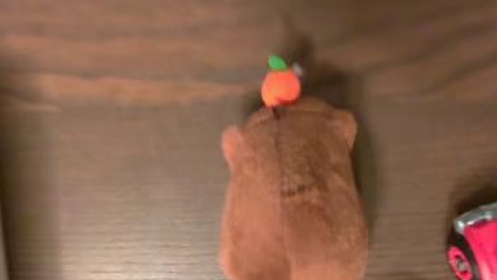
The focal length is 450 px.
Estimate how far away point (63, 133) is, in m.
0.30
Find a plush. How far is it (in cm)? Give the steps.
Location: (293, 253)
Opposite edges: (225, 203), (360, 203)
Span in the image = 360 - 225 = 135 px
Actual span ≈ 7.1 cm
Distance from the camera = focal length × actual span / span in the image = 450 × 7.1 / 135 = 23.7 cm
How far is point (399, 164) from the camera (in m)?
0.28
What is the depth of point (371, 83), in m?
0.28
